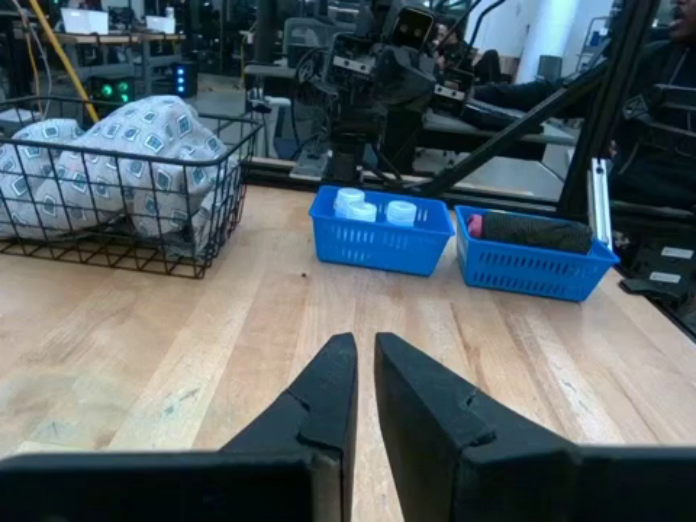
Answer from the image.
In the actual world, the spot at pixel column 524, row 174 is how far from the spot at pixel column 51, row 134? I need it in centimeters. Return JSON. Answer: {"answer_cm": 90.8}
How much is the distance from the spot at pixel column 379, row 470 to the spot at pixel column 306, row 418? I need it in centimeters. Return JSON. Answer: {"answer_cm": 23.5}
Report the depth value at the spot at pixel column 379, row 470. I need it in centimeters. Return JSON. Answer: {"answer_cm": 27.6}
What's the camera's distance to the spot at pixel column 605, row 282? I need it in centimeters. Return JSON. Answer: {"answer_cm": 57.0}
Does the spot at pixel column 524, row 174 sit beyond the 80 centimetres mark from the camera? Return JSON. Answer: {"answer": true}
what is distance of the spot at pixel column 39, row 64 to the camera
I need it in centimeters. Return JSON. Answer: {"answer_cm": 390.8}
